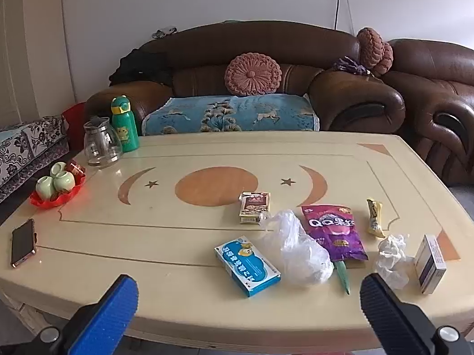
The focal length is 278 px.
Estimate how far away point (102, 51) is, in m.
2.052
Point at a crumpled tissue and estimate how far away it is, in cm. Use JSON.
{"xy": [392, 259], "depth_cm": 38.5}
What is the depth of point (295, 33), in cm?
166.0
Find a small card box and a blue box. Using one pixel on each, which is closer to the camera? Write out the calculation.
Small card box: pixel (254, 207), depth ≈ 57.3 cm
Blue box: pixel (247, 265), depth ≈ 43.5 cm
Depths: 43.5 < 57.3
Closer: blue box
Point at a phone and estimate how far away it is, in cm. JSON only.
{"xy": [22, 243], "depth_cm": 49.3}
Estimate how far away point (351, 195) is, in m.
0.629
